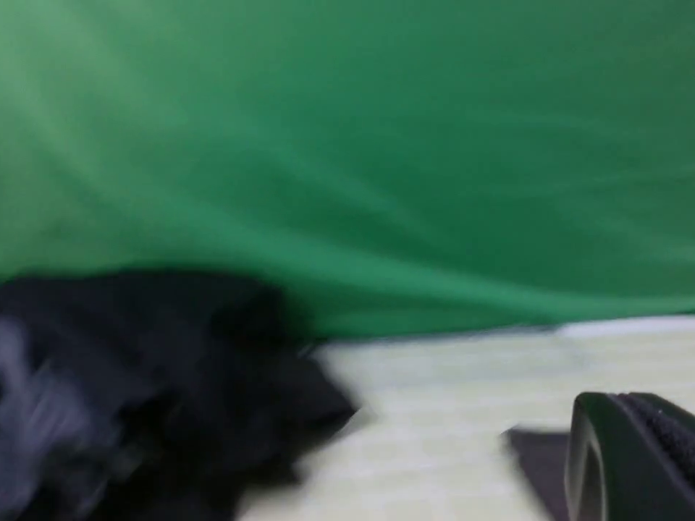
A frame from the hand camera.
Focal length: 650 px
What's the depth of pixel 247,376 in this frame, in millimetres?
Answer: Its depth is about 462 mm.
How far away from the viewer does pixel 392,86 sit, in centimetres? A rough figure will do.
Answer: 64 cm or so.
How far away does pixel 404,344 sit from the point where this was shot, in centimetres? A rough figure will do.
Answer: About 70 cm.
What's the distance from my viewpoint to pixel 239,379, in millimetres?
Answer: I'd estimate 455 mm.
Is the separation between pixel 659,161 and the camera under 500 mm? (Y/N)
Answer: N
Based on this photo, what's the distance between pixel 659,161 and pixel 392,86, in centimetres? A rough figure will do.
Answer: Approximately 34 cm.
